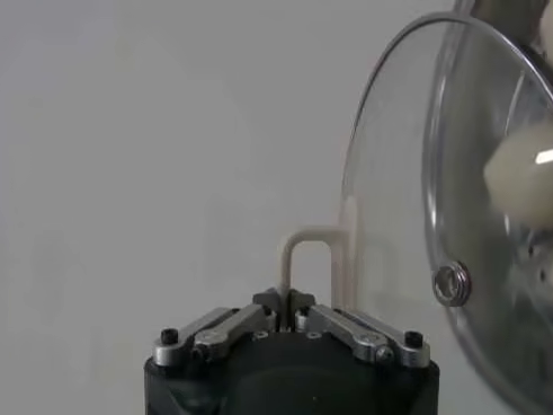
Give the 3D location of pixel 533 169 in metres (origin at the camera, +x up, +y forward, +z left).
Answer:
(0.024, 0.246, -0.166)

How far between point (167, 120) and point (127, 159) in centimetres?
8.3

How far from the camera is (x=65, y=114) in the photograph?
1.811 feet

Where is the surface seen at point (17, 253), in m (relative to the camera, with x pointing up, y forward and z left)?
(-0.069, 0.538, 0.391)

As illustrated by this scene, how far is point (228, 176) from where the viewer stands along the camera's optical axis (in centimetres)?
54.2

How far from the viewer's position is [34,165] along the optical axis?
1.796 feet

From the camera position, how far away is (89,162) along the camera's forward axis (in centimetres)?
54.5

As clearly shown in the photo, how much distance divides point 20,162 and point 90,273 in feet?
0.669

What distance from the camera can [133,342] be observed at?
1.731 ft

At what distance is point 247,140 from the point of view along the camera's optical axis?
54.6 cm

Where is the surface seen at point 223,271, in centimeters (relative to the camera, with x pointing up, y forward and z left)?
(-9.2, 53.3, 7.7)

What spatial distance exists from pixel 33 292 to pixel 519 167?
2.017 feet

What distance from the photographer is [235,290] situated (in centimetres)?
52.9

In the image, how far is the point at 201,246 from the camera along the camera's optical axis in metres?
0.536

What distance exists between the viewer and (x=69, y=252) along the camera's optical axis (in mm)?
536

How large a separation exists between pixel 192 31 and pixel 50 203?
33.9 cm

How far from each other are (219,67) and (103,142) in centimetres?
20.9

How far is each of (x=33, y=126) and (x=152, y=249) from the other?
10.59 inches
